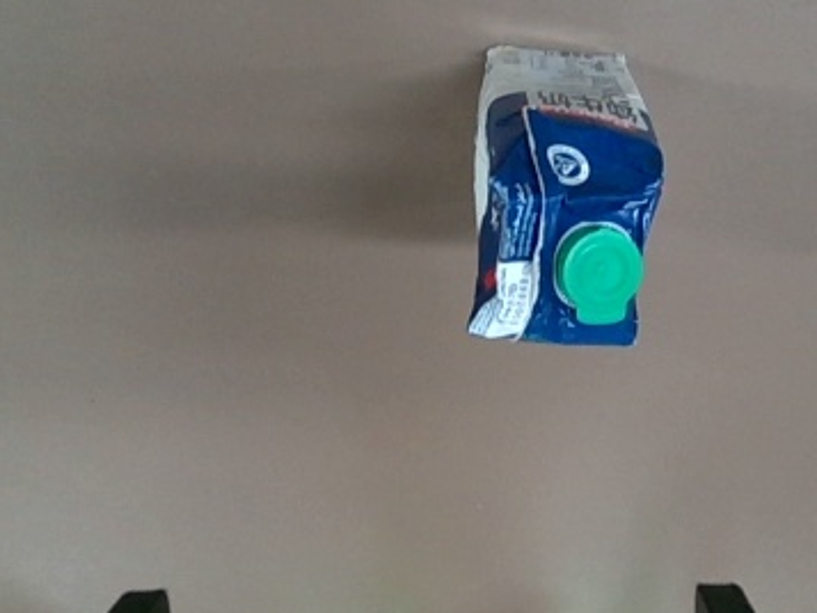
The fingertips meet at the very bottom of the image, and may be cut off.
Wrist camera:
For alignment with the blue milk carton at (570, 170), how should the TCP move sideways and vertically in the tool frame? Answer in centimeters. Right by 4.1 centimeters and up by 8.0 centimeters.
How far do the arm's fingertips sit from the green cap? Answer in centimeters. Approximately 17.9 centimeters.
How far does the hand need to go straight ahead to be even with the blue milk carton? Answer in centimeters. Approximately 17.5 centimeters.
